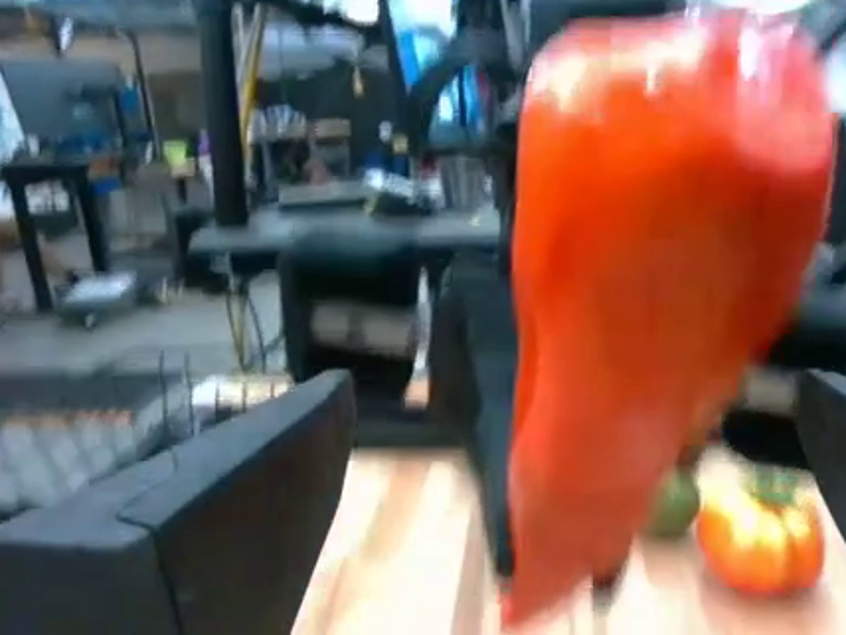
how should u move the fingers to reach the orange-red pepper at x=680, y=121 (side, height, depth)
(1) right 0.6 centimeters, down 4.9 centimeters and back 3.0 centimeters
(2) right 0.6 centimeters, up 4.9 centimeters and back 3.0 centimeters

(2) right 0.6 centimeters, up 4.9 centimeters and back 3.0 centimeters

